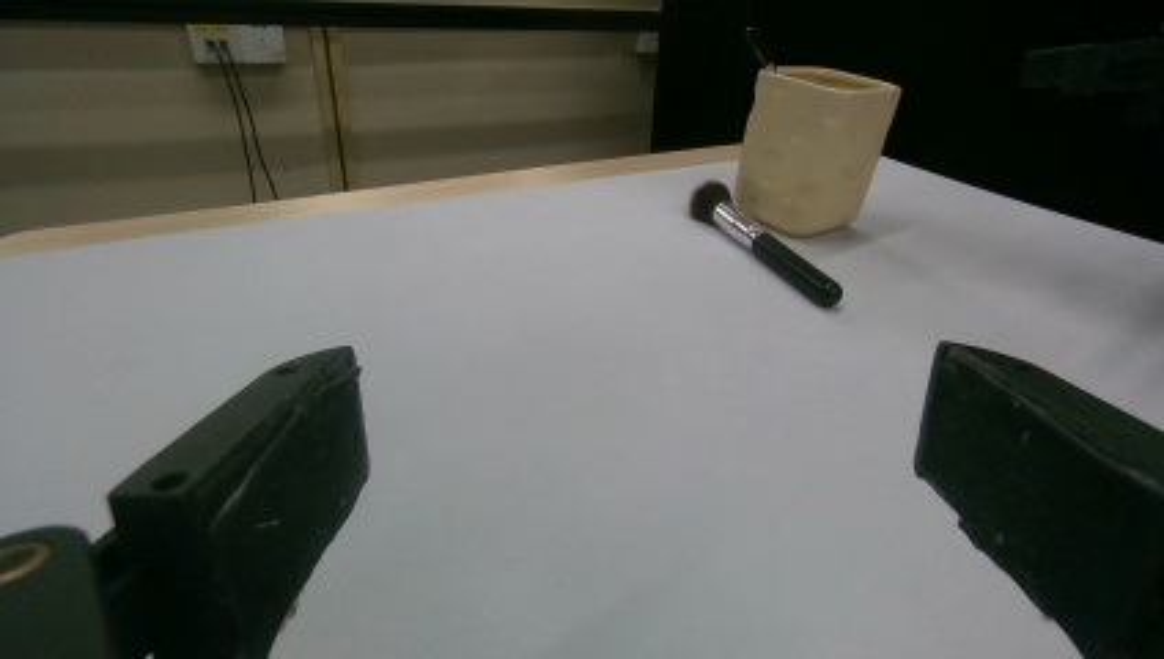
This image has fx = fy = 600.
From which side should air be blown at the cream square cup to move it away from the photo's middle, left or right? left
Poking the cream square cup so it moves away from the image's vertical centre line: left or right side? left
